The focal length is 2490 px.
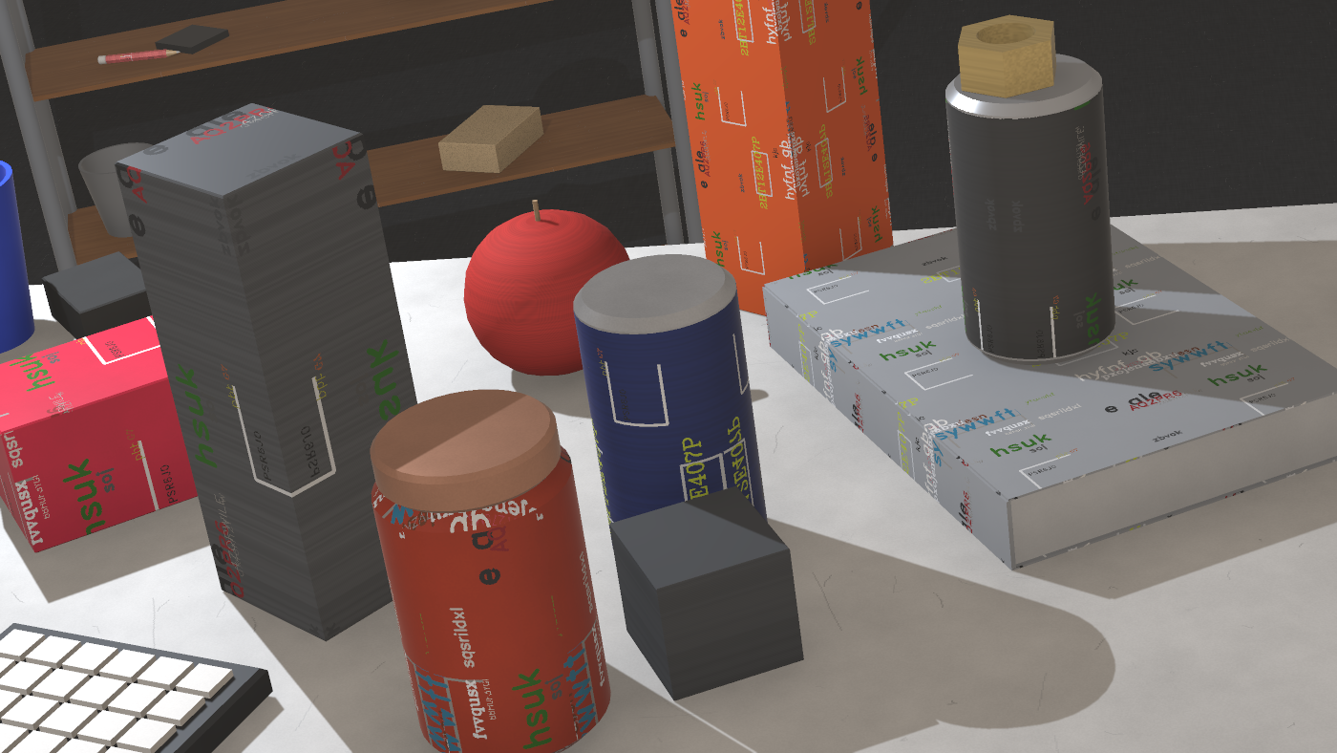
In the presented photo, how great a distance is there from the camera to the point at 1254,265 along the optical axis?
1214mm

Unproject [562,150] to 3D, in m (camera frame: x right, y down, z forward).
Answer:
(-0.114, -0.241, 2.657)

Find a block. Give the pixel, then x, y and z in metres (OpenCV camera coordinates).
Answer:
(707, 591), at (0.015, 0.081, 0.934)

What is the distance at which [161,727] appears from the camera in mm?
949

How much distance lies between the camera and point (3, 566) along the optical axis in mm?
1112

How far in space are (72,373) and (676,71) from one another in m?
1.517

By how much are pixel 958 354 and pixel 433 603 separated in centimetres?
31.2

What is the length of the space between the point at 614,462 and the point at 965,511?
148 millimetres

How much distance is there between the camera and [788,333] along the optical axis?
117.4 centimetres

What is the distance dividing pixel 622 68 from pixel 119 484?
234.0 centimetres

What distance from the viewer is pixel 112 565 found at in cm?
110.0

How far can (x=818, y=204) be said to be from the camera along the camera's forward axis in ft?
3.929

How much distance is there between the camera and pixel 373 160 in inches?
106.47

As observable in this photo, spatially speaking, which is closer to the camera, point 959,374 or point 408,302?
point 959,374

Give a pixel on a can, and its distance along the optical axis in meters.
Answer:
(668, 383), 0.978 meters

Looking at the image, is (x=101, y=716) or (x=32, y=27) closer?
(x=101, y=716)

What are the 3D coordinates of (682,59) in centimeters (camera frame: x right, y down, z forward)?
(0.7, -15.2, 119.4)

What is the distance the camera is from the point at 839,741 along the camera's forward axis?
0.913 metres

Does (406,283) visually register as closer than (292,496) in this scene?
No
